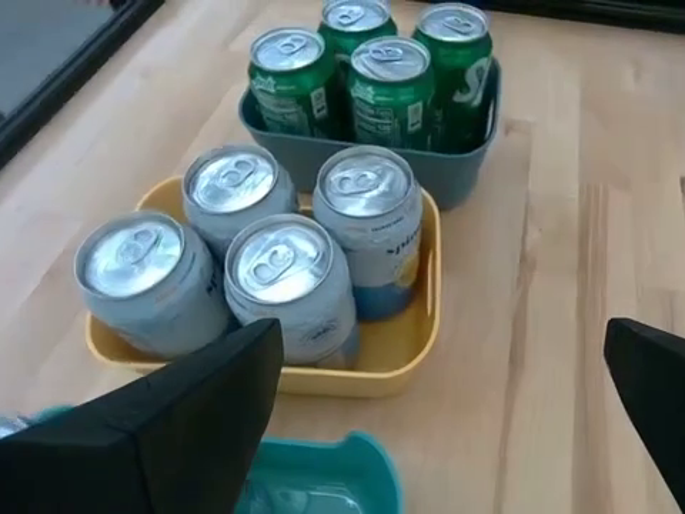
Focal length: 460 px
Is the target, the soda cans, left or right of where the fingers are? -> left
Compute the depth of the soda cans in camera coordinates. Report lengths in centimetres. -> 25.7
